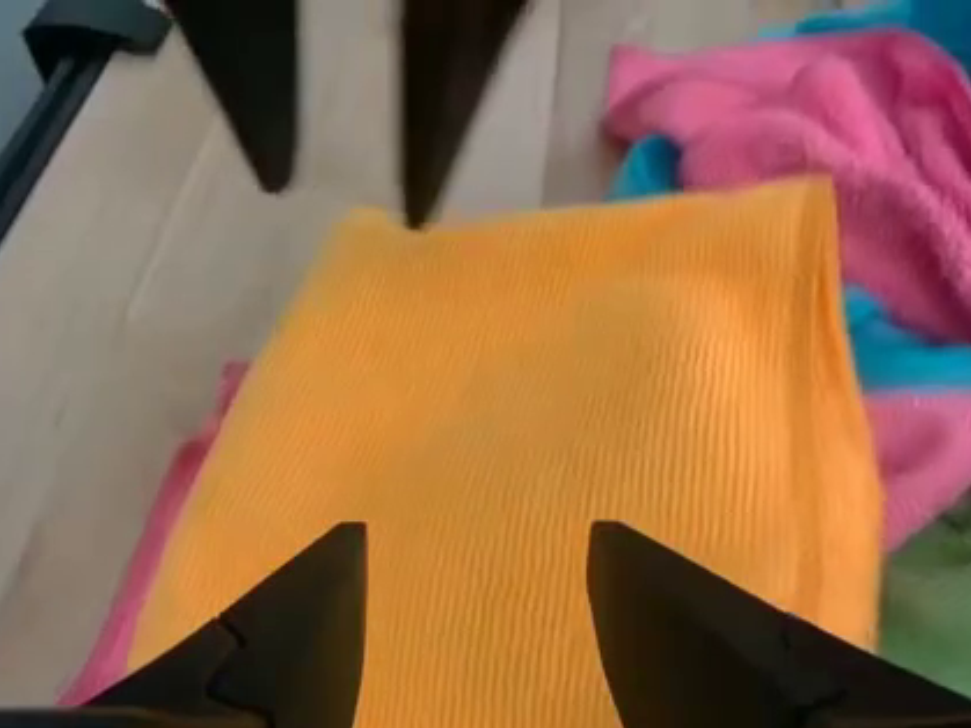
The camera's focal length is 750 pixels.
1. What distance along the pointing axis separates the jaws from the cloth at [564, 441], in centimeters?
6.8 centimeters.
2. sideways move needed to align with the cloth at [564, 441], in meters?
0.024 meters to the right.
